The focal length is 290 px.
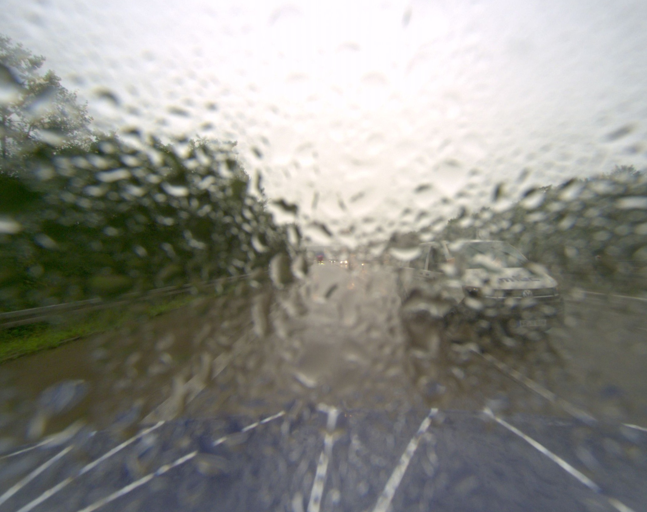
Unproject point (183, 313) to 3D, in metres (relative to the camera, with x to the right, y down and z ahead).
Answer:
(-4.89, 2.05, 10.41)

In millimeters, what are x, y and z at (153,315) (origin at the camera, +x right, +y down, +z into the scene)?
(-5463, 1919, 9611)

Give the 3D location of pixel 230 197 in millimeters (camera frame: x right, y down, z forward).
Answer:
(-6520, -4101, 20988)

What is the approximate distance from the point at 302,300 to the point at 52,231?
8963 millimetres

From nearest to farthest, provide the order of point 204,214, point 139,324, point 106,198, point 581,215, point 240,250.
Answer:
point 139,324
point 106,198
point 204,214
point 240,250
point 581,215

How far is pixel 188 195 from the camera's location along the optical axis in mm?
18720

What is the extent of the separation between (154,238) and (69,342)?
34.7ft

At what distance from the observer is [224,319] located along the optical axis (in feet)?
29.0

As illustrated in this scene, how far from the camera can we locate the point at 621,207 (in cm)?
3756

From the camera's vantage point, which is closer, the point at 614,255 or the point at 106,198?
the point at 106,198

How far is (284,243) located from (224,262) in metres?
31.8

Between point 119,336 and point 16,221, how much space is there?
530cm

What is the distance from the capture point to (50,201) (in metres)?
10.1

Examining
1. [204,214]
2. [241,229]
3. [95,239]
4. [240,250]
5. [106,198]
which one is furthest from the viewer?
[240,250]

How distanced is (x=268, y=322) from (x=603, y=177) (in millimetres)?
58667

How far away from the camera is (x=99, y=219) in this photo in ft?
44.0

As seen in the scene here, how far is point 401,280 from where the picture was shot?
8364 millimetres

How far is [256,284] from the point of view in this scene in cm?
2053

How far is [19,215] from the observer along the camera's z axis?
9000mm

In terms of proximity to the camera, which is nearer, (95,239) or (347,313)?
(347,313)

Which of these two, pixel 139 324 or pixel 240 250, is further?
pixel 240 250

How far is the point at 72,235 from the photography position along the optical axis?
38.7 feet

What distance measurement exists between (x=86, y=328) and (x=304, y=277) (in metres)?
19.4
